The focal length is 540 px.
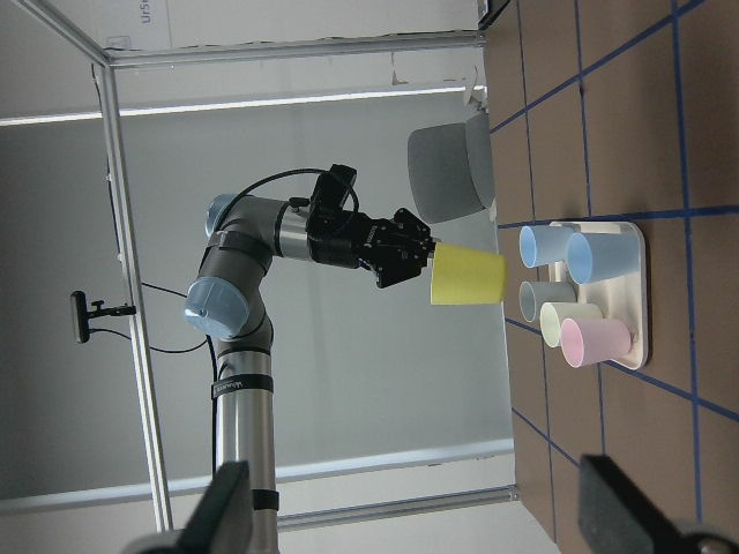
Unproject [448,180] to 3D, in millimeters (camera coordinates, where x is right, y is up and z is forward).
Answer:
(299, 376, 2094)

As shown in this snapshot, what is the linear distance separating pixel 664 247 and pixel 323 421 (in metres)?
2.061

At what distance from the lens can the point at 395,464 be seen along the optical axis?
2.575 meters

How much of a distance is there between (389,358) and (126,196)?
1546 millimetres

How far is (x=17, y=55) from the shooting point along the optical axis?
2.337 m

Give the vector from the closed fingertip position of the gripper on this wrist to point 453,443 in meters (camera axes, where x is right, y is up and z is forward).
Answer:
(0.380, -0.747, 2.431)

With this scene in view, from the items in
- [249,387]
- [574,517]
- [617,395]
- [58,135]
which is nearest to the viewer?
[249,387]

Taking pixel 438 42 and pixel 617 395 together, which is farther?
pixel 438 42

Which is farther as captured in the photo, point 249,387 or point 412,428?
point 412,428

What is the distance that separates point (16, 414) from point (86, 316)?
1627mm

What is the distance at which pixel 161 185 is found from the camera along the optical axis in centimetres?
244.1

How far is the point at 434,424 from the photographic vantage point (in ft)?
8.458

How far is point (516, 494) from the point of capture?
1405 millimetres

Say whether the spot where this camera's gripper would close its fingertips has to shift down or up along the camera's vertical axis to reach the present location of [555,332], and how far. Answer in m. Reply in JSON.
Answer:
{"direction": "down", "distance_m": 0.035}

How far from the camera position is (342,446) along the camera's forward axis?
255.6cm

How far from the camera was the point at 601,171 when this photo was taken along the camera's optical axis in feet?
2.799

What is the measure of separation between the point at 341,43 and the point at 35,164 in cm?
179.2

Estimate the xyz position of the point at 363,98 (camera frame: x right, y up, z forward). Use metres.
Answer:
(-0.040, 0.821, 2.470)

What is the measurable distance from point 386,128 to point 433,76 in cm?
32.4

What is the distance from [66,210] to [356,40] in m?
1.750

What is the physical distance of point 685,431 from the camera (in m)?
0.704

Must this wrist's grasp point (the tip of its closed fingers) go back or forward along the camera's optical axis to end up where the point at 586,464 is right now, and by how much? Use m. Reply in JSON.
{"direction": "back", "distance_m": 0.019}

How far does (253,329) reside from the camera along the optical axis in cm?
72.4

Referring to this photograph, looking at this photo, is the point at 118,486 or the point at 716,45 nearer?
the point at 716,45

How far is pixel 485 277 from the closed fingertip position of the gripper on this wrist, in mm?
585

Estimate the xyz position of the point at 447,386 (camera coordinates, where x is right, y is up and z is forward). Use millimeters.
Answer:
(361, -521, 2566)

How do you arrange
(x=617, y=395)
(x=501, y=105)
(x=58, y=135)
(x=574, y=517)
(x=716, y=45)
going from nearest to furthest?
(x=716, y=45) → (x=617, y=395) → (x=574, y=517) → (x=501, y=105) → (x=58, y=135)
